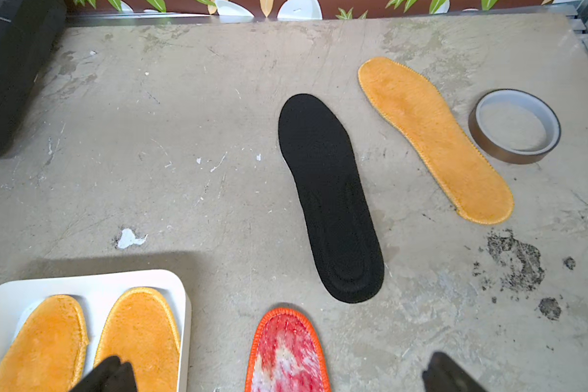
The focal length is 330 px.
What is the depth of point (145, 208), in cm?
36.6
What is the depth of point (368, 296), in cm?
29.9
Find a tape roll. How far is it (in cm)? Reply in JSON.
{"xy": [513, 124], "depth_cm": 37.7}
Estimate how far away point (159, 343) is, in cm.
29.2
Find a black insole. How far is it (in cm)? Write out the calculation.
Position in the image: (331, 196)
Edge pixels: (299, 93), (362, 301)
Size in the image = sqrt((362 - 299)**2 + (301 - 93)**2) = 217 px
Actual size ~ 23.7 cm
Distance from the camera = focal length * actual size / size in the image = 330 * 23.7 / 217 = 36.0 cm
